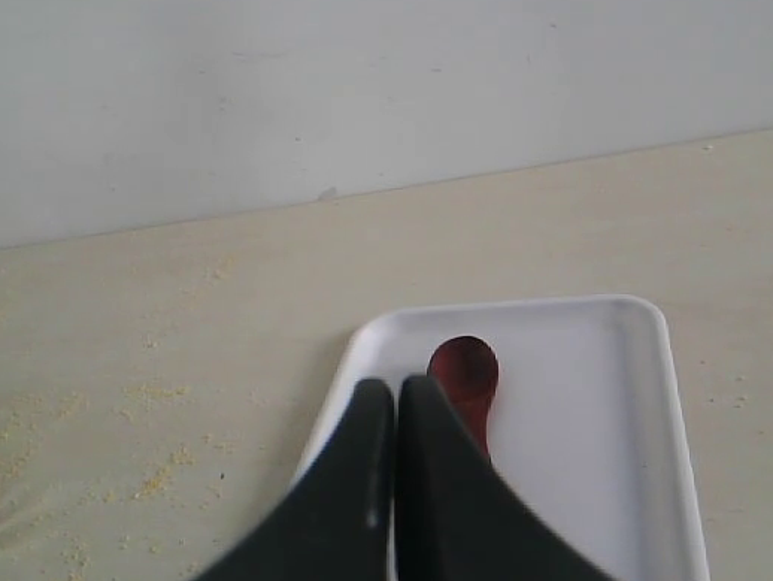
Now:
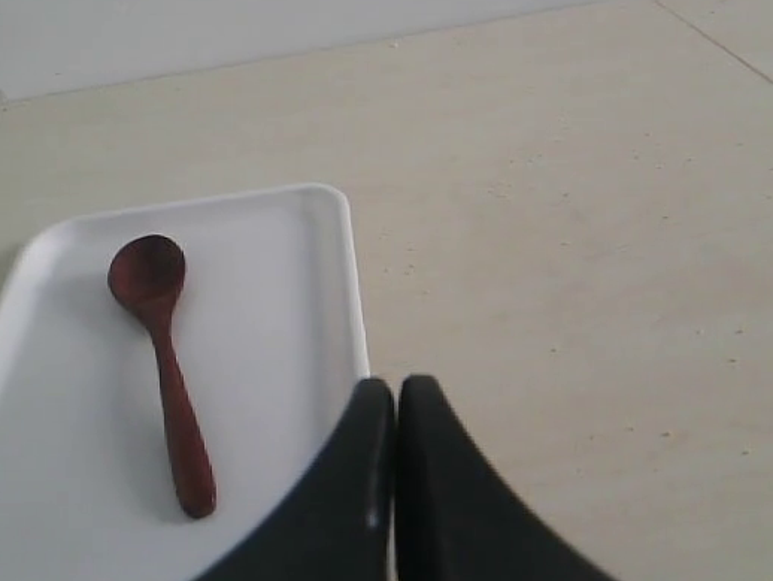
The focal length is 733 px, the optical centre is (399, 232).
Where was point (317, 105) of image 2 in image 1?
[622, 210]
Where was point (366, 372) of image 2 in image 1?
[694, 509]
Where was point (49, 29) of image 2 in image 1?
[379, 136]
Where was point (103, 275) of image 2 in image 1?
[423, 369]
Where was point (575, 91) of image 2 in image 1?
out of view
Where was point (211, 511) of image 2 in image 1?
out of view
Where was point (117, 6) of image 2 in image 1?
[437, 116]
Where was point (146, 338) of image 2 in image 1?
hidden
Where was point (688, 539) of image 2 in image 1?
out of view
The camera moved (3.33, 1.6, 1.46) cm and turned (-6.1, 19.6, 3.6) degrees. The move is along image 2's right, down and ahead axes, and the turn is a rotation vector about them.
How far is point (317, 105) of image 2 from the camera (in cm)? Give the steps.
Same point in image 1: (622, 210)
Lens distortion: small
Corrected for the turn = (622, 210) rotated by (6.1, -19.6, -3.6) degrees = (361, 127)
Parallax in x = 361 − 317 = 44 px
Pixels from centre = 361 − 399 = -38 px
Depth = (focal length × move right − pixels from centre × move ahead) / parallax = (733 × 3.33 − (-38) × 1.46) / 44 = (2440.89 − (-55.48)) / 44 = 2496.37 / 44 = 56.7 cm
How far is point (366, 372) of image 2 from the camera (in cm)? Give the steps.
Same point in image 1: (694, 509)
Lens distortion: small
Corrected for the turn = (694, 509) rotated by (6.1, -19.6, -3.6) degrees = (436, 396)
Parallax in x = 436 − 366 = 70 px
Pixels from centre = 436 − 399 = 37 px
Depth = (focal length × move right − pixels from centre × move ahead) / parallax = (733 × 3.33 − 37 × 1.46) / 70 = (2440.89 − 54.02) / 70 = 2386.87 / 70 = 34.1 cm
